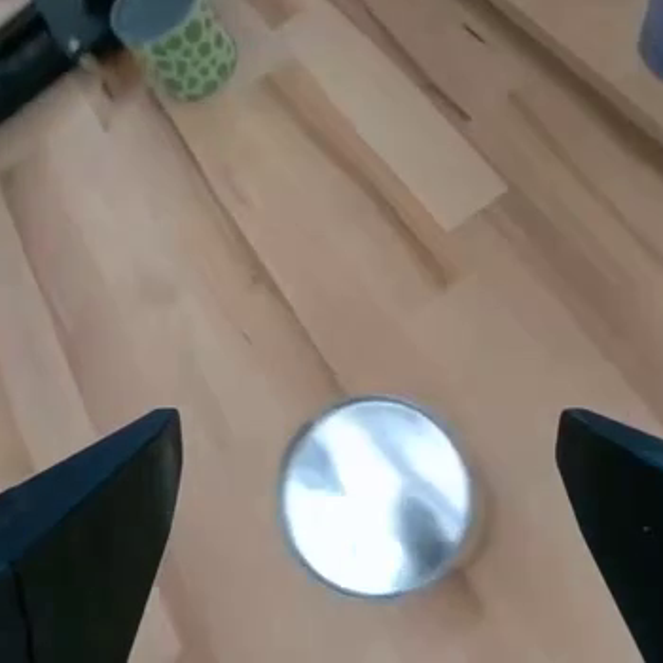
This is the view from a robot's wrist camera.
Say the depth of the can. I need it in inches. 8.2 in
Before I do anything, I need to know how wide the can is. I need it in inches. 2.5 in
